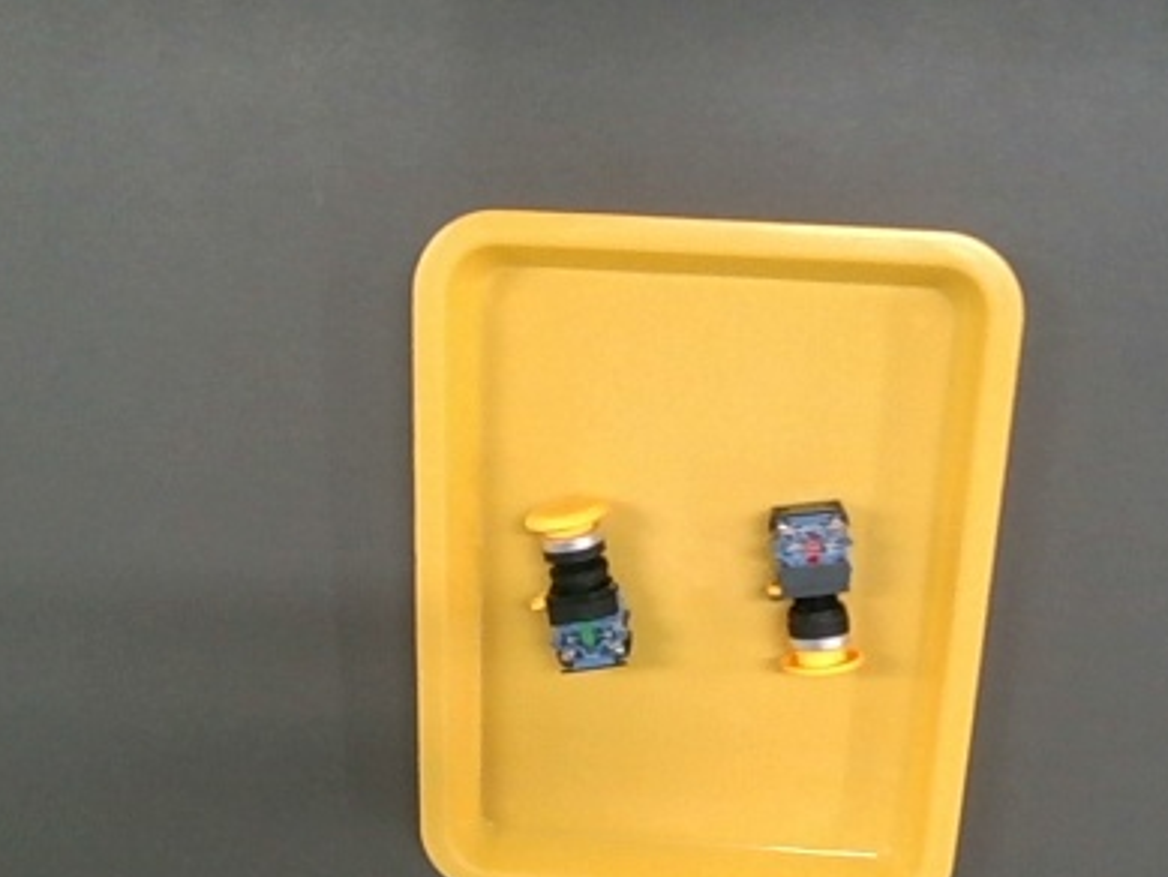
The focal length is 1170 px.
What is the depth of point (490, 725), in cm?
59.7
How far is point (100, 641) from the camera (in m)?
0.60
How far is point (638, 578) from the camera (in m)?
0.57
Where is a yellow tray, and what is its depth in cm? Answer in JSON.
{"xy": [701, 373], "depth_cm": 54.1}
